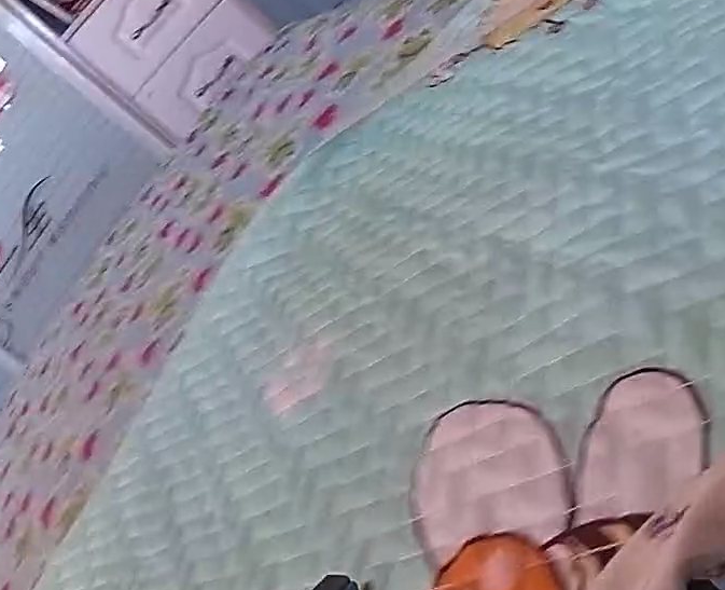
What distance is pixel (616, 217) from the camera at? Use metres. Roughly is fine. 0.28
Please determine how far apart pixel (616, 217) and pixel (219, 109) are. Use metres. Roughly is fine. 0.93
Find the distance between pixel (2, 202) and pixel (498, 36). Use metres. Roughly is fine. 1.70
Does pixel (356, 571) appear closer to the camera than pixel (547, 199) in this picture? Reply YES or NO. YES
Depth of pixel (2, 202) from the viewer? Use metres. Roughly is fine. 1.84
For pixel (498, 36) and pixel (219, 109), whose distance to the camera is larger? pixel (219, 109)
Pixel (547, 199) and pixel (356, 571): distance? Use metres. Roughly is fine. 0.16
